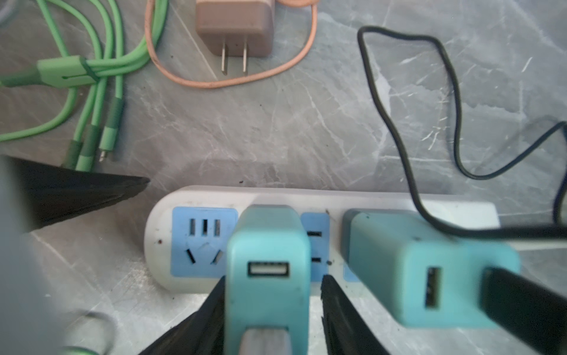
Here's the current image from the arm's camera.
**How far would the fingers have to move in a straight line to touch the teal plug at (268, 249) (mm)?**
46

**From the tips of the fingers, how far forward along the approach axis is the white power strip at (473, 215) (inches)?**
1.0

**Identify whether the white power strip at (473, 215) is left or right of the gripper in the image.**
right

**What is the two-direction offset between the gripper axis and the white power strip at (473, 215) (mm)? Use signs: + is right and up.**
[105, 21]

